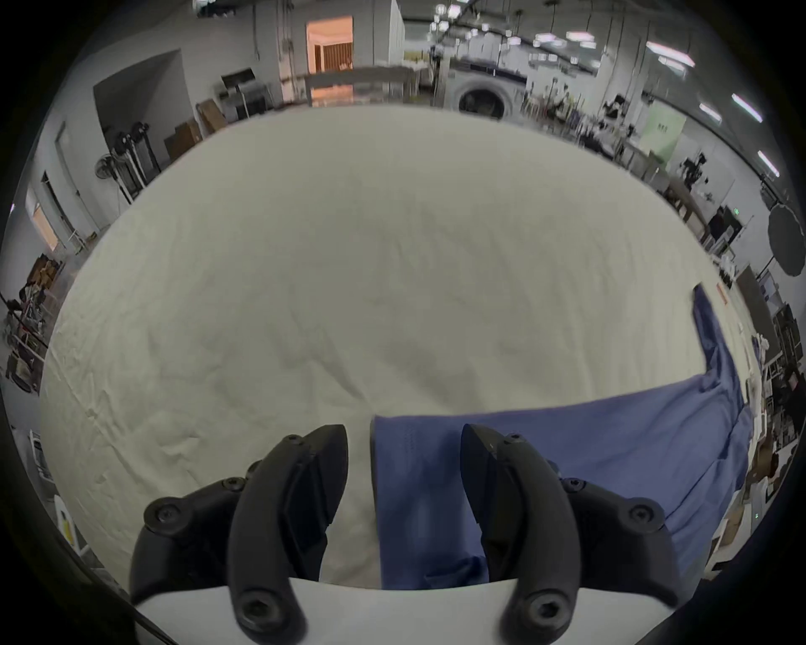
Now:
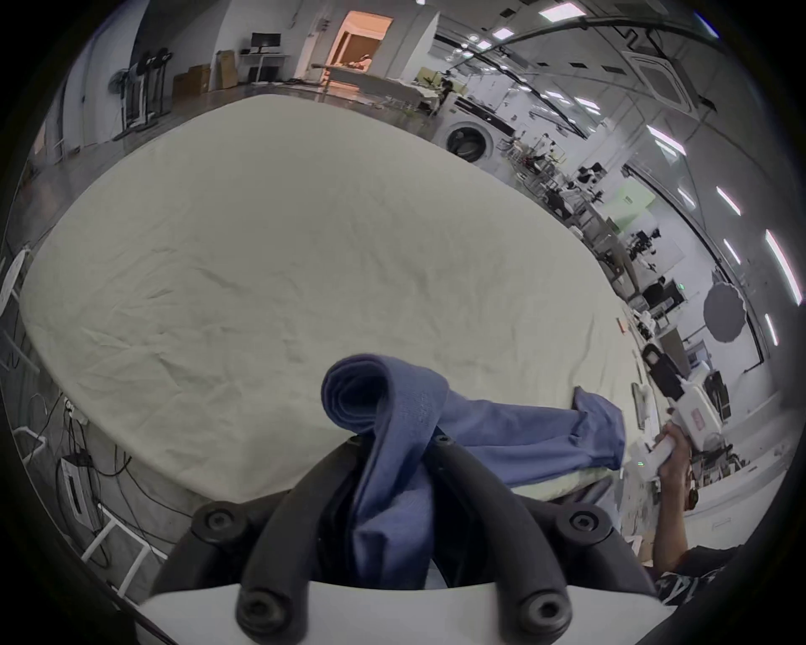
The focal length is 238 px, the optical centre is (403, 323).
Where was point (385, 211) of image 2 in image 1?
[372, 230]
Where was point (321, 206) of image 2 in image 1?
[242, 272]
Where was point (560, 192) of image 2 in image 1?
[594, 136]
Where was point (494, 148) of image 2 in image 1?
[513, 104]
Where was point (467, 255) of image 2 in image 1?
[559, 274]
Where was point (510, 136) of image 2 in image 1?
[524, 87]
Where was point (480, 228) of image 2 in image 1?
[556, 204]
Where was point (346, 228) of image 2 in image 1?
[282, 310]
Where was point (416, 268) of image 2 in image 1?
[460, 369]
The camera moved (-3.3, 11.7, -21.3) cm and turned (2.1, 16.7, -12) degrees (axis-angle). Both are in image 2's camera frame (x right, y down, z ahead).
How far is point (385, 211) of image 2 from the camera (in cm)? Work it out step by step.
Match in image 1: (372, 230)
Lens distortion: small
Corrected for the turn = (372, 230) rotated by (-2.1, -16.7, 12) degrees = (319, 221)
Shift in x = 319 - 385 = -66 px
Pixels from centre = 319 - 403 = -84 px
Depth = (focal length · move right - pixels from centre · move ahead) / shift = (238 · (-3.3) - (-84) · (-21.3)) / (-66) = (-785.4 - 1789.2) / (-66) = -2574.6 / (-66) = 39.0 cm
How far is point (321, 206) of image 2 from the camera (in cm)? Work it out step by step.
Match in image 1: (242, 272)
Lens distortion: too large to triangulate
Estimated depth ≈ 33.6 cm
